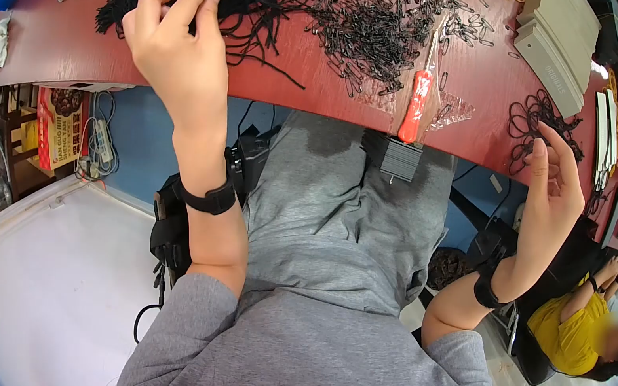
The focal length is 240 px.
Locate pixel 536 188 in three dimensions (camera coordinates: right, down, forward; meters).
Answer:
(0.193, -0.001, 0.138)

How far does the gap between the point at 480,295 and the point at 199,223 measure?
0.335 meters

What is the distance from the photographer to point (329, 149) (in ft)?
1.300

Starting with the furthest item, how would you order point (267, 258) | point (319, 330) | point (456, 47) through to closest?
1. point (267, 258)
2. point (319, 330)
3. point (456, 47)

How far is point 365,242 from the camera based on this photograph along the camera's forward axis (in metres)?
0.400

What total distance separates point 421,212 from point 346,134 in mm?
191

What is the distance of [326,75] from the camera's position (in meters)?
0.184

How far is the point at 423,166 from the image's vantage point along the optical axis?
1.333 ft

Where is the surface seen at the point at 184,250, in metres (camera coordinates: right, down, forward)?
(-0.169, 0.079, 0.294)

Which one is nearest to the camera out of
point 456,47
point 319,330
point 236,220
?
point 456,47

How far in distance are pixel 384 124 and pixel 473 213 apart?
0.329 metres

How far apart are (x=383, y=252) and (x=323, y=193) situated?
0.509 feet

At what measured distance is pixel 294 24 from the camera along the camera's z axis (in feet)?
0.553

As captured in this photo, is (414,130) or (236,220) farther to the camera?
(236,220)

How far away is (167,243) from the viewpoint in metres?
0.277

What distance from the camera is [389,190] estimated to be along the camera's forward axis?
1.352 ft

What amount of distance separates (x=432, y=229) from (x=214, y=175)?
0.386 m

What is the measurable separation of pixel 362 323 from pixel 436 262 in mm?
920

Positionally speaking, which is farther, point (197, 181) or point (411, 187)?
point (411, 187)

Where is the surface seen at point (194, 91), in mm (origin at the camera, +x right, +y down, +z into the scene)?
(-77, -68, 141)

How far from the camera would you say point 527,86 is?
6.42 inches

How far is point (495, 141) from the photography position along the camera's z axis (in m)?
0.189

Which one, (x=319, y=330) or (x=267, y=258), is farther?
(x=267, y=258)
